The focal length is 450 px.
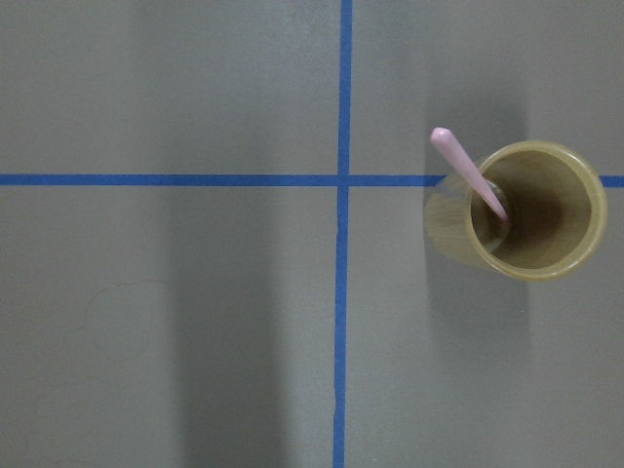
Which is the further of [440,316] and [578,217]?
[440,316]

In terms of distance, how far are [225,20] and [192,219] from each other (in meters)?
0.18

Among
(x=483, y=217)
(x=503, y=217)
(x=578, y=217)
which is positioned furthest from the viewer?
(x=483, y=217)

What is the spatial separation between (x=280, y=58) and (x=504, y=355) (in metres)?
0.32

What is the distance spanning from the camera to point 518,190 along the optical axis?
1.152 feet

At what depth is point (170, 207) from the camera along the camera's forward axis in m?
0.40

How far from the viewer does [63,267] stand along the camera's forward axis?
1.323 feet

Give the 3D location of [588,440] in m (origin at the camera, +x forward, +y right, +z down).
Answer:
(0.382, 0.234, 0.177)

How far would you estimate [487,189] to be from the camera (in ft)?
0.85

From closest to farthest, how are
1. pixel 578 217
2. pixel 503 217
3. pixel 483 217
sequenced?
pixel 578 217 < pixel 503 217 < pixel 483 217

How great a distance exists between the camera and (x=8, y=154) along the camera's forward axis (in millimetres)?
405

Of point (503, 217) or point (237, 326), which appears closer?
point (503, 217)

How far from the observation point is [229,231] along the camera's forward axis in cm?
39.6

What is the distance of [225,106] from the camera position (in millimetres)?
395

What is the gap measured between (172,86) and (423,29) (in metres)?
0.22

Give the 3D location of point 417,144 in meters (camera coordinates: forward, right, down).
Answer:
(0.387, 0.090, -0.075)

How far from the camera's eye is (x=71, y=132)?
0.40 meters

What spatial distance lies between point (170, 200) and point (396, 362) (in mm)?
243

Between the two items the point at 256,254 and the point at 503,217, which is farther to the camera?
the point at 256,254

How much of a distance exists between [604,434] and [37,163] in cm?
54.7

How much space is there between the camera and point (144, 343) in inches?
15.75

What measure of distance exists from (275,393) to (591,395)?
269 millimetres

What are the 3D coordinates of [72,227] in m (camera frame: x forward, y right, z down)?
(0.403, -0.215, -0.004)
